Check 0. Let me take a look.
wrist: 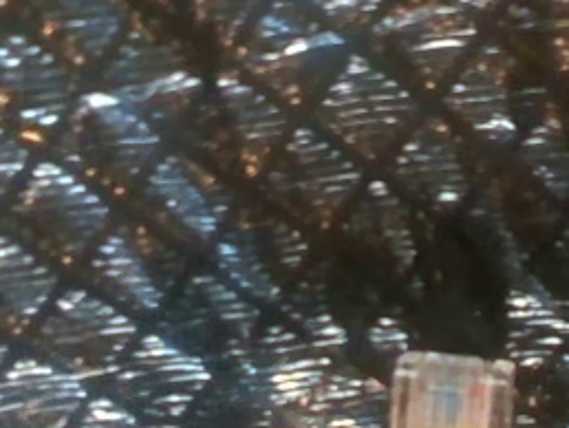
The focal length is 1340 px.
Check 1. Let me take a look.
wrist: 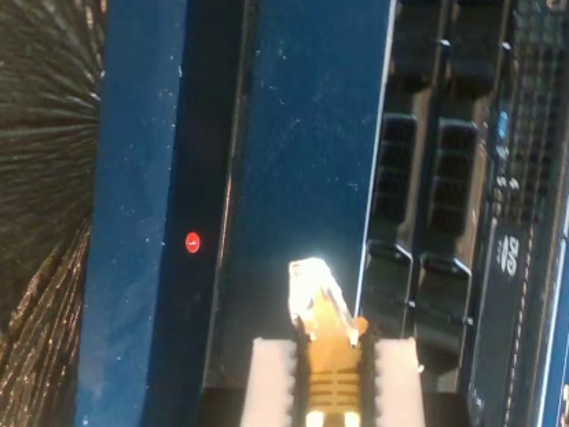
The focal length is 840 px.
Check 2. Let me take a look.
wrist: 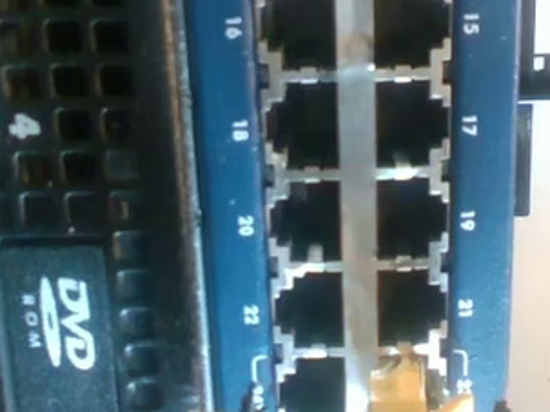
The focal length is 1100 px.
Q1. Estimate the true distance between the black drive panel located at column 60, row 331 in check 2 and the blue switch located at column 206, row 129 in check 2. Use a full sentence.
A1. Between the black drive panel located at column 60, row 331 in check 2 and the blue switch located at column 206, row 129 in check 2, the distance is 0.033 metres.

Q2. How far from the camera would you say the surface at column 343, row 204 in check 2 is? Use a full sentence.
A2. From where the picture was taken, the surface at column 343, row 204 in check 2 is about 0.154 metres away.

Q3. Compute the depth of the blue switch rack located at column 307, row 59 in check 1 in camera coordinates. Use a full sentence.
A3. Along the camera's viewing axis, the blue switch rack located at column 307, row 59 in check 1 is 0.402 metres out.

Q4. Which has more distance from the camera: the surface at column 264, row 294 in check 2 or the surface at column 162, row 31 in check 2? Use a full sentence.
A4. Between the surface at column 162, row 31 in check 2 and the surface at column 264, row 294 in check 2, the greater distance from the camera belongs to the surface at column 264, row 294 in check 2.

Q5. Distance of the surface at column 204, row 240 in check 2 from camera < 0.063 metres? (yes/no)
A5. No.

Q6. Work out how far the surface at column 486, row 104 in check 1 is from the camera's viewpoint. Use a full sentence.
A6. Measured from the camera, the surface at column 486, row 104 in check 1 is 0.323 metres away.

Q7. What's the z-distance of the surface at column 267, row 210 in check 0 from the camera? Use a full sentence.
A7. From where the picture was taken, the surface at column 267, row 210 in check 0 is about 0.133 metres away.

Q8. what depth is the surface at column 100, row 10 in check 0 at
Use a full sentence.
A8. The estimated depth of the surface at column 100, row 10 in check 0 from the camera is 0.128 metres.

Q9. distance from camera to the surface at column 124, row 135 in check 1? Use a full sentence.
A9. The distance between the lens and the surface at column 124, row 135 in check 1 is 0.433 metres.

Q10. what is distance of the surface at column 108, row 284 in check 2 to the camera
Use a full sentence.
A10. Looking through the camera, the surface at column 108, row 284 in check 2 is about 0.149 metres away.

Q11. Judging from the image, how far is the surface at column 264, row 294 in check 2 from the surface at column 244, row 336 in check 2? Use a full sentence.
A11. Going straight from the surface at column 264, row 294 in check 2 to the surface at column 244, row 336 in check 2 covers 0.007 metres.

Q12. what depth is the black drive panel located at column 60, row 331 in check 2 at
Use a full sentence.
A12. From the lens, the black drive panel located at column 60, row 331 in check 2 is about 0.151 metres away.

